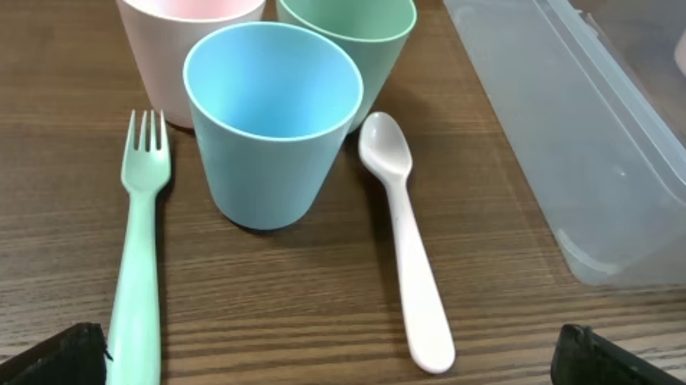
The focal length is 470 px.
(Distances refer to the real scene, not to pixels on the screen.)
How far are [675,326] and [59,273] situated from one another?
32.0cm

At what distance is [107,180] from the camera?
0.246 metres

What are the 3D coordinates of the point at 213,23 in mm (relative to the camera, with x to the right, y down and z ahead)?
(-59, -77, 210)

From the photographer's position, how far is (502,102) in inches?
13.06

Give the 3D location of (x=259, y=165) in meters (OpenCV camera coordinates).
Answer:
(-0.034, -0.011, 0.187)

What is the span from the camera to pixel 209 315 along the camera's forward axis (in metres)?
0.214

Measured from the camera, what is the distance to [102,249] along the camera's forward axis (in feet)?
0.729

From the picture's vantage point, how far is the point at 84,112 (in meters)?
0.269

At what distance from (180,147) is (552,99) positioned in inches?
8.59

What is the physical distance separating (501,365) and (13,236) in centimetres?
24.2

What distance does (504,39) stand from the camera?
32.4 centimetres

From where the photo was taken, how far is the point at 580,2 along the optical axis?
0.453 meters

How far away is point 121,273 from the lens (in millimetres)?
213

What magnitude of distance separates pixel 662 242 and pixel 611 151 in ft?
0.153

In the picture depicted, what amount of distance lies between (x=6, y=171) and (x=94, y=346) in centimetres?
19.7

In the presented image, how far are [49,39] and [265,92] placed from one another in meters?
0.176

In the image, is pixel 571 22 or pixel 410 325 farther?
pixel 571 22

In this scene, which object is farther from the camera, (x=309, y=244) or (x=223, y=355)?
(x=309, y=244)

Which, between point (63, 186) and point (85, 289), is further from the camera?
point (63, 186)

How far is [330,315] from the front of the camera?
0.226 meters

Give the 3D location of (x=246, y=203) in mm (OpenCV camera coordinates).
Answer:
(-45, 5, 219)

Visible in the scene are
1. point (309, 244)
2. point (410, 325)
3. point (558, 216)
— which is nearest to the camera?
point (410, 325)

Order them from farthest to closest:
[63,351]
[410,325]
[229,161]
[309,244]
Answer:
[309,244] → [410,325] → [229,161] → [63,351]
